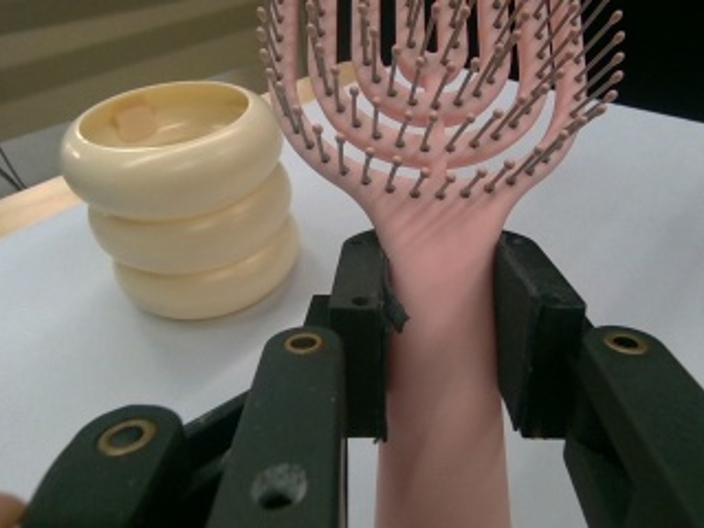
sensor-to-spot at pixel 353,293 distance: 80 mm
camera depth of the spot at pixel 416,498: 89 mm
camera depth of the spot at pixel 348,313: 76 mm
